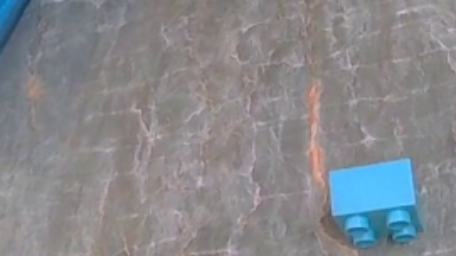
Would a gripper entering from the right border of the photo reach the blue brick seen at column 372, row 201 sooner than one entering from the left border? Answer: yes
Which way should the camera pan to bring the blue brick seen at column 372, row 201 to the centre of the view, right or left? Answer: right
